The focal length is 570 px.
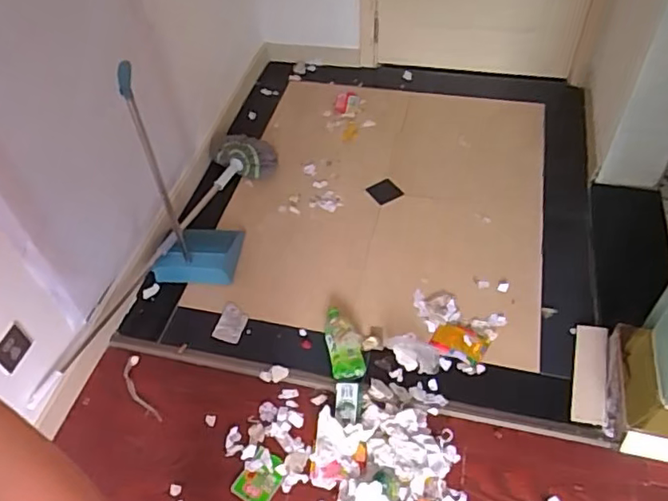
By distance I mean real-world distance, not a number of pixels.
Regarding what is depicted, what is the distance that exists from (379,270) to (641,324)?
2.339 ft

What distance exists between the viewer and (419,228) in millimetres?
1836

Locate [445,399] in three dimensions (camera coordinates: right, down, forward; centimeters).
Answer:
(28.3, 37.7, 145.3)

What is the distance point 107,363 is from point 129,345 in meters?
0.080

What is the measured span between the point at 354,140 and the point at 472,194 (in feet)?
1.707

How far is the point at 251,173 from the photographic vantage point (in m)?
2.050

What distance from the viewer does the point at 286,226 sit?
1948 millimetres

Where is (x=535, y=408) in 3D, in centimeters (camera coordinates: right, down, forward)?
(49.8, 39.1, 142.2)

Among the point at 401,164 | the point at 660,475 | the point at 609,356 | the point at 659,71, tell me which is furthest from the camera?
the point at 401,164

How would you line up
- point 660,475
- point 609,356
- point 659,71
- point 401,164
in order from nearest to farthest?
point 660,475
point 609,356
point 659,71
point 401,164

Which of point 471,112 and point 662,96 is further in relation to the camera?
point 471,112

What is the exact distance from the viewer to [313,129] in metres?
2.237

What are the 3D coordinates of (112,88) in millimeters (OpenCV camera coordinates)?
(-561, -410, 1436)

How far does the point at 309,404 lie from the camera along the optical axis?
1476 millimetres

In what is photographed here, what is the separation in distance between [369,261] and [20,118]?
3.372 ft

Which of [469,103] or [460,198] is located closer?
[460,198]

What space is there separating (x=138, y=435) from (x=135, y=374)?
191mm

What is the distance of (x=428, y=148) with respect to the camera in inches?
79.74

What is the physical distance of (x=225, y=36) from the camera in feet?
5.721

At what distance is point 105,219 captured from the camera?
1576 mm

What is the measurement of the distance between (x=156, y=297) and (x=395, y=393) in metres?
0.797

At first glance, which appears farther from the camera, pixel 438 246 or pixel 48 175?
pixel 438 246

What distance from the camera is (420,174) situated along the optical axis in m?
1.953
